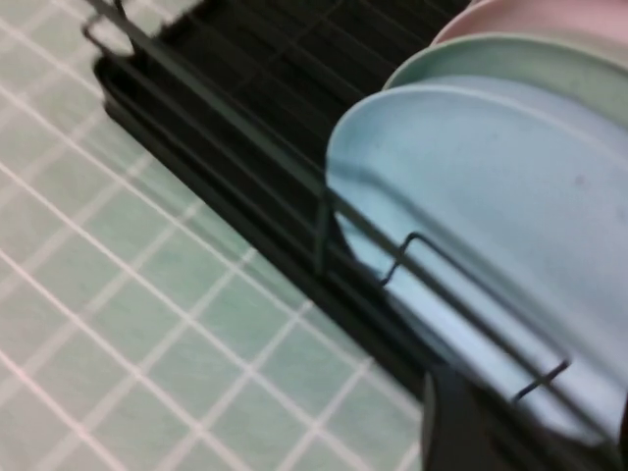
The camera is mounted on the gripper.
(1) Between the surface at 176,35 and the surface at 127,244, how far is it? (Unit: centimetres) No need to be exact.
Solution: 17 centimetres
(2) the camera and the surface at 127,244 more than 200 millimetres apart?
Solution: Yes
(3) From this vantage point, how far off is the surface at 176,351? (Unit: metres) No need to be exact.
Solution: 0.36 metres
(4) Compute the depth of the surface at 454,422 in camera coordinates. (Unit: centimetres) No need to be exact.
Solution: 9 centimetres
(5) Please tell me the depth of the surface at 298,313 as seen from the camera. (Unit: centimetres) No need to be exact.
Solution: 37 centimetres
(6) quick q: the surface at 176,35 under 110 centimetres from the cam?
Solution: Yes
